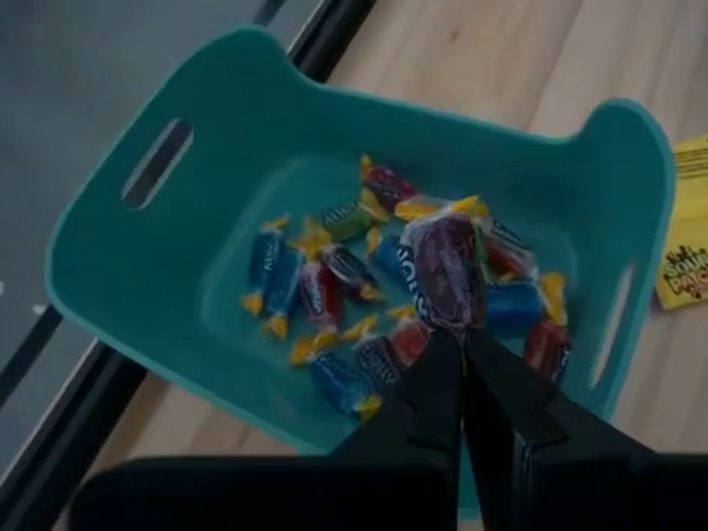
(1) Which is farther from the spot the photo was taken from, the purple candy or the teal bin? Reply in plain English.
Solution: Of the purple candy and the teal bin, the camera is farther from the teal bin.
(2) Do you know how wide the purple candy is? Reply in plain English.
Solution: The real-world width of the purple candy is close to 17 mm.
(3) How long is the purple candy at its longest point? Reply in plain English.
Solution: The overall length of the purple candy works out to 27 mm.
